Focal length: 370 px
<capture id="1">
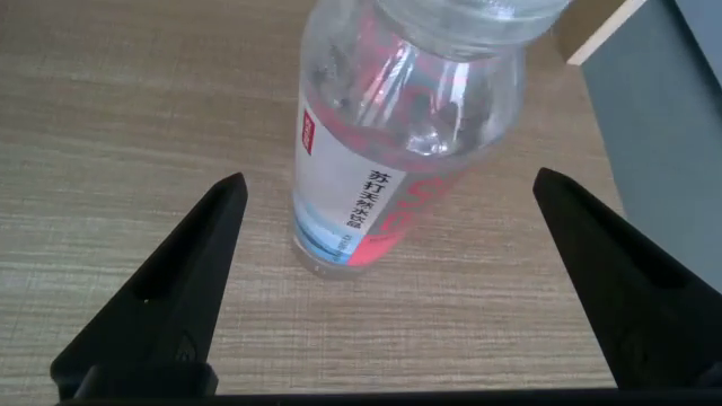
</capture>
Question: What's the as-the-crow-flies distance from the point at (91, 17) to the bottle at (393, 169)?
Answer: 27.0cm

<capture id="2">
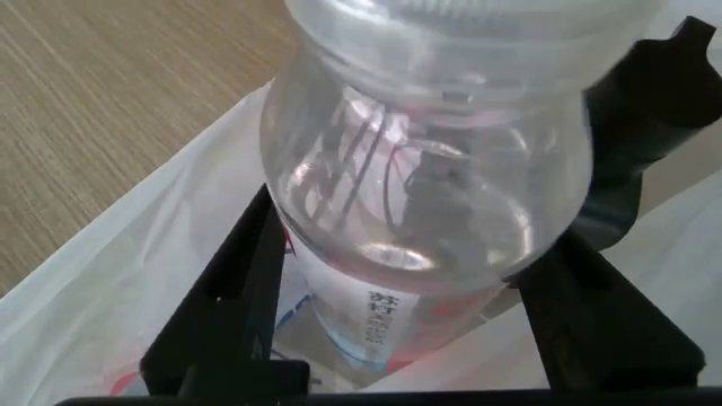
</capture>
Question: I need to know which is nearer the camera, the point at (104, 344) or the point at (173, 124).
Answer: the point at (104, 344)

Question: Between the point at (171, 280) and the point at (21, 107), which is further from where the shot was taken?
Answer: the point at (21, 107)

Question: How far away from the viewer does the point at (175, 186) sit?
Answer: 20.7cm

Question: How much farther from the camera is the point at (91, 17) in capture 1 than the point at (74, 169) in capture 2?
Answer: 4.5cm

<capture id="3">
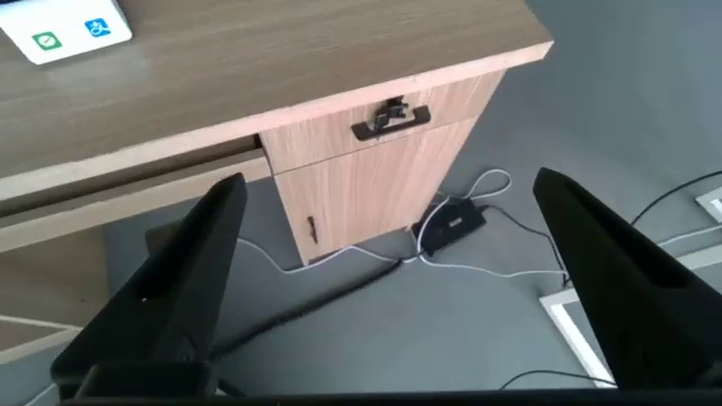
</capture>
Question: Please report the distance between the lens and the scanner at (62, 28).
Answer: 34.0cm

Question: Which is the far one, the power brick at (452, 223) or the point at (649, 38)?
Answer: the point at (649, 38)

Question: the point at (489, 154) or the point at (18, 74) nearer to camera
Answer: the point at (18, 74)

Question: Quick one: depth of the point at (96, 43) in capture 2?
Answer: 24.5cm

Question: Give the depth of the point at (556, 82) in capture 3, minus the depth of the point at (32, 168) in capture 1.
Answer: 125.4cm

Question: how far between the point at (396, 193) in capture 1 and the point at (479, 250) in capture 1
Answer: 15.2cm

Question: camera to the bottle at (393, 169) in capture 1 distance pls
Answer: 11.2cm

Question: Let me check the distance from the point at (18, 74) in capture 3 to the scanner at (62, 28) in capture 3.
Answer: 6.5cm

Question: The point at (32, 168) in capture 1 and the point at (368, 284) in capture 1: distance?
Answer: 20.8cm

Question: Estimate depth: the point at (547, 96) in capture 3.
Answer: 143.2cm

